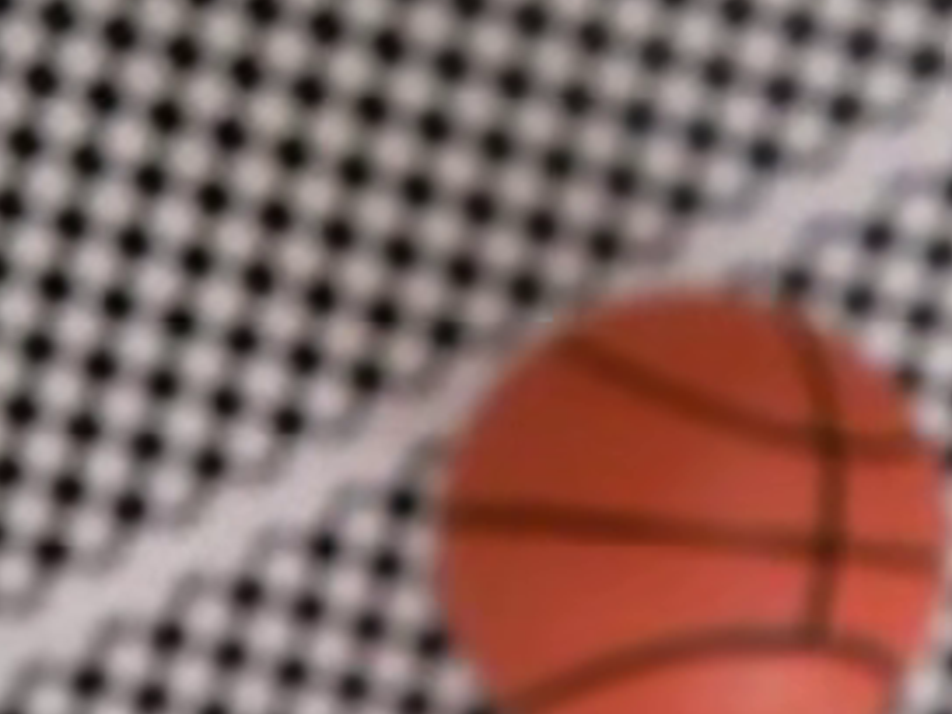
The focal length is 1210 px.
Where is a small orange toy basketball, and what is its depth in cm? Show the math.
Location: (698, 509)
Endpoints: (455, 461), (929, 620)
Size in pixels = √((929 - 455)² + (620 - 461)²) = 500 px
Real size ≈ 5.0 cm
Distance from the camera = focal length · real size / size in pixels = 1210 · 5.0 / 500 = 12.1 cm
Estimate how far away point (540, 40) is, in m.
0.169
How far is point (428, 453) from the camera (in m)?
0.172
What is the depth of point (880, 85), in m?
0.169
